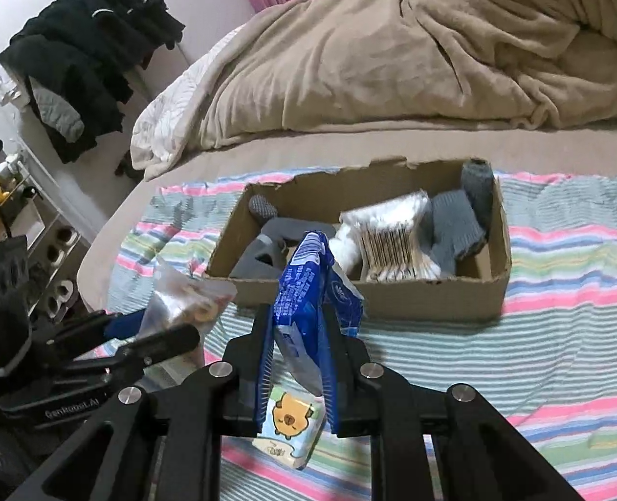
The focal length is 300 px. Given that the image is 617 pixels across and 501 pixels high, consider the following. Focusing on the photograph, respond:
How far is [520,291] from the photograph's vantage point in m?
0.20

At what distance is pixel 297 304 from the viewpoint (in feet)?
0.39

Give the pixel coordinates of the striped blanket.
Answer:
(568,305)

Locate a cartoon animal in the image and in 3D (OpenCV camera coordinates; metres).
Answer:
(292,427), at (-0.012, 0.144, 0.214)

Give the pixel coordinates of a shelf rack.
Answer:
[6, 207]

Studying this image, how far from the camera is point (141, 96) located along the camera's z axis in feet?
4.80

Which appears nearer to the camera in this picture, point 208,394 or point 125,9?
point 208,394

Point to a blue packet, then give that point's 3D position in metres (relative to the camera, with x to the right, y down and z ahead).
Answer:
(309, 295), at (0.000, 0.018, 0.122)

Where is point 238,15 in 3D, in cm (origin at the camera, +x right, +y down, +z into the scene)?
(-63.7, -220.8, 214.1)

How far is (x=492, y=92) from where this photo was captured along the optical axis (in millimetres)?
332

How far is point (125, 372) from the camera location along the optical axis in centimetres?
13.2

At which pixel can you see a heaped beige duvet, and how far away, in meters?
[446, 36], 0.325 meters

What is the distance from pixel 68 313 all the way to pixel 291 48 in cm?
155.8

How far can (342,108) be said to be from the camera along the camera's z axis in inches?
18.59

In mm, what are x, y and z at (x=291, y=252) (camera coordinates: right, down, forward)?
(-19, 3, 327)

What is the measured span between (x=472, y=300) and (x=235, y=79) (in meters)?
0.61

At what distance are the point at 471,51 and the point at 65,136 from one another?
1.50m

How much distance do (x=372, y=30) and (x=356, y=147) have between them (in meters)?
0.21

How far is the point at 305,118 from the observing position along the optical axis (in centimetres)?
51.6

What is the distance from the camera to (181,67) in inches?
64.44

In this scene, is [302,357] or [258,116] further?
[258,116]

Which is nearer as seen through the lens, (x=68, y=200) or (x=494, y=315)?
(x=494, y=315)
